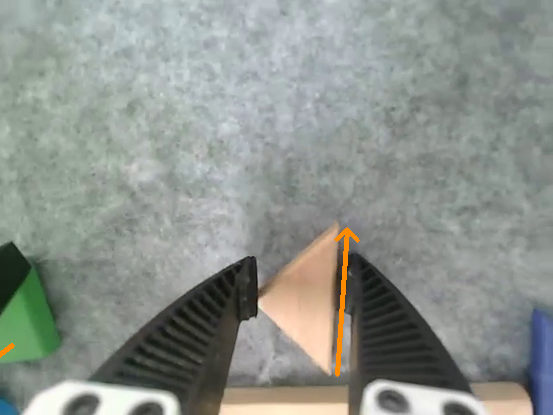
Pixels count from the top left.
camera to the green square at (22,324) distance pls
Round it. 0.13 m
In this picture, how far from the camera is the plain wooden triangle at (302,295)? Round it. 0.12 m
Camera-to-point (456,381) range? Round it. 0.08 m
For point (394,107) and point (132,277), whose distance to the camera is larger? Point (132,277)
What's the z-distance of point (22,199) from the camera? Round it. 0.14 m
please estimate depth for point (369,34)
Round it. 0.11 m
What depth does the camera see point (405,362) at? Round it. 0.08 m
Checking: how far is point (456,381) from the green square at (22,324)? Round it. 0.13 m
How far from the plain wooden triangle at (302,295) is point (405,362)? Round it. 0.04 m
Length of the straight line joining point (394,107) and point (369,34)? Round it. 0.02 m
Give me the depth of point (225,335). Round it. 0.10 m
